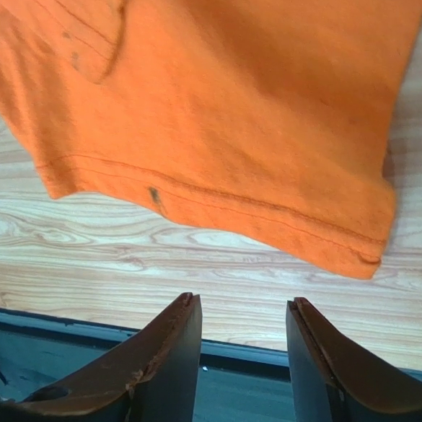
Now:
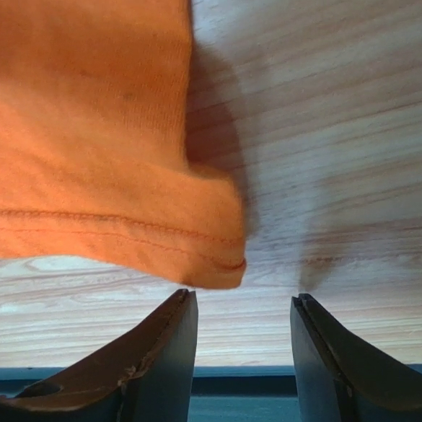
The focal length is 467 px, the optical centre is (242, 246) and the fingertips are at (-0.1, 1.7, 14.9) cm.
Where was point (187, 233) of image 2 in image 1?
[342, 230]
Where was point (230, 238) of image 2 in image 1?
[377, 239]
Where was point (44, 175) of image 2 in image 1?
[244, 167]
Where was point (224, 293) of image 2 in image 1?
[349, 287]
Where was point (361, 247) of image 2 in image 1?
out of view
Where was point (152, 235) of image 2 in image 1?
[312, 227]
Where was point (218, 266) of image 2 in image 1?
[361, 260]
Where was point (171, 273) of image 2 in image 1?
[318, 260]
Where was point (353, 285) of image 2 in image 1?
out of view
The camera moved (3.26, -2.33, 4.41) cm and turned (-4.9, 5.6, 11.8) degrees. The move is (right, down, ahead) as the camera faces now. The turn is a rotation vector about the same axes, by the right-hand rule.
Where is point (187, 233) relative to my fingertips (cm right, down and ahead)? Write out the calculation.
Match in image 1: (342, 230)
Lens distortion: small
With the camera's turn undone = (342, 230) rotated by (4.9, -5.6, -11.8) degrees = (287, 175)
Shift in x = 287 − 187 = 100 px
Pixels from centre = 287 − 242 = 45 px
Depth = (focal length × move right − pixels from centre × move ahead) / shift = (467 × 3.26 − 45 × 4.41) / 100 = (1522.42 − 198.45) / 100 = 1323.97 / 100 = 13.2 cm
Right of the camera = (x − centre x) × depth / focal length = (187 − 242) × 13.2 / 467 = -1.6 cm
Down from the camera = (y − centre y) × depth / focal length = (233 − 246) × 13.2 / 467 = -0.4 cm
From the fingertips = (right, down, depth) − fingertips = (-1.6, -0.4, 13.2) − (-0.1, 1.7, 14.9) = (-1.5, -2.1, -1.7) cm
If I closed now, would that point be between the fingertips? no
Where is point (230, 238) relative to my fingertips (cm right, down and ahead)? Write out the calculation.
Match in image 1: (377, 239)
Lens distortion: small
With the camera's turn undone = (377, 239) rotated by (4.9, -5.6, -11.8) degrees = (322, 177)
Shift in x = 322 − 230 = 92 px
Pixels from centre = 322 − 242 = 80 px
Depth = (focal length × move right − pixels from centre × move ahead) / shift = (467 × 3.26 − 80 × 4.41) / 92 = (1522.42 − 352.8) / 92 = 1169.62 / 92 = 12.7 cm
Right of the camera = (x − centre x) × depth / focal length = (230 − 242) × 12.7 / 467 = -0.3 cm
Down from the camera = (y − centre y) × depth / focal length = (238 − 246) × 12.7 / 467 = -0.2 cm
From the fingertips = (right, down, depth) − fingertips = (-0.3, -0.2, 12.7) − (-0.1, 1.7, 14.9) = (-0.2, -1.9, -2.2) cm
If I closed now, would that point be between the fingertips? no
